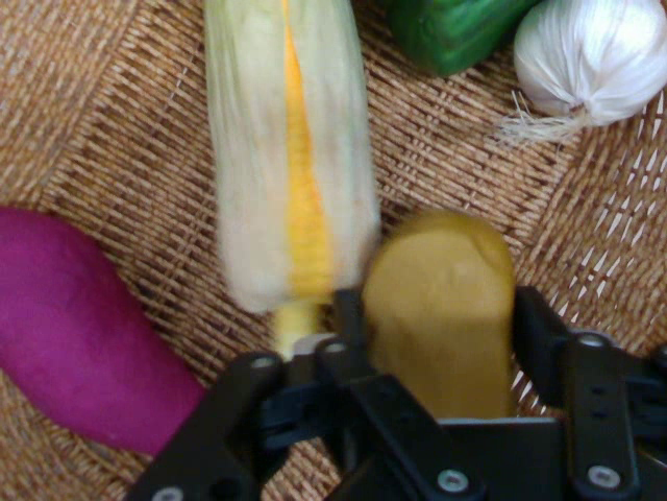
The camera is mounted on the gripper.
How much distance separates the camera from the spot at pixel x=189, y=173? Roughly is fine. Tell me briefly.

10 in, roughly.

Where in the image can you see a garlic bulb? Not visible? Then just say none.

x=593, y=57

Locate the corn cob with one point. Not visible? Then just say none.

x=293, y=168

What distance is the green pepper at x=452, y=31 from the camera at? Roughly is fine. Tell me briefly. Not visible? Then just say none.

The green pepper at x=452, y=31 sits about 7 in away.

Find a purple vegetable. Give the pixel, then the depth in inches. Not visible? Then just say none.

x=73, y=324, 8 in

